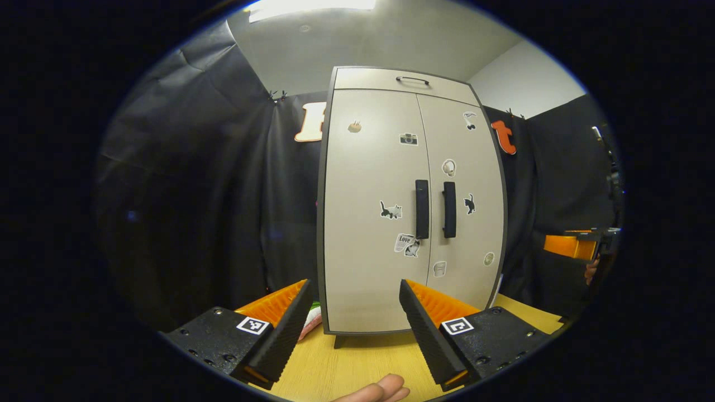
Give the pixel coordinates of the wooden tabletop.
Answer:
[346,368]

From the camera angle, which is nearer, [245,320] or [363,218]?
[245,320]

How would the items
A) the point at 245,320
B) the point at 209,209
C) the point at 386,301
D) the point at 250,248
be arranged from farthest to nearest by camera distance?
the point at 250,248, the point at 209,209, the point at 386,301, the point at 245,320

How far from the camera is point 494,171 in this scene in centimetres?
39.8

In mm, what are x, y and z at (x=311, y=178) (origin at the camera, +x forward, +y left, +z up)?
(814, 215, 136)

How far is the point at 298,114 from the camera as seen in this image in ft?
2.776

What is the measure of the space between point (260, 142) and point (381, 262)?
853 mm

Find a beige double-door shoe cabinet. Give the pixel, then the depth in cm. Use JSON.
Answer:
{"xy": [368, 183], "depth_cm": 40.0}

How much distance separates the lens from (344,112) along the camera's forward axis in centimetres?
42.0

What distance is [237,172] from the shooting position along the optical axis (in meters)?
0.640

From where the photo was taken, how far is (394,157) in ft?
1.332

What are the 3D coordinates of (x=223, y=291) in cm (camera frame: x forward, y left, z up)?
(49.0, 54.5, -40.8)

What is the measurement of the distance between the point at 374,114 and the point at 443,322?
49.1cm

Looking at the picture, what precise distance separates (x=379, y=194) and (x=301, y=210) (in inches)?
20.42

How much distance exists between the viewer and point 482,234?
38.6 centimetres

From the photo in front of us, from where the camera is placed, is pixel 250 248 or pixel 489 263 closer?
pixel 489 263

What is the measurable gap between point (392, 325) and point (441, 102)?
754mm

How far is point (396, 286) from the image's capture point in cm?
38.1

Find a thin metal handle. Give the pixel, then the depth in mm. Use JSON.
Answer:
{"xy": [412, 79], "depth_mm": 433}

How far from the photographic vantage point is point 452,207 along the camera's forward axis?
357mm
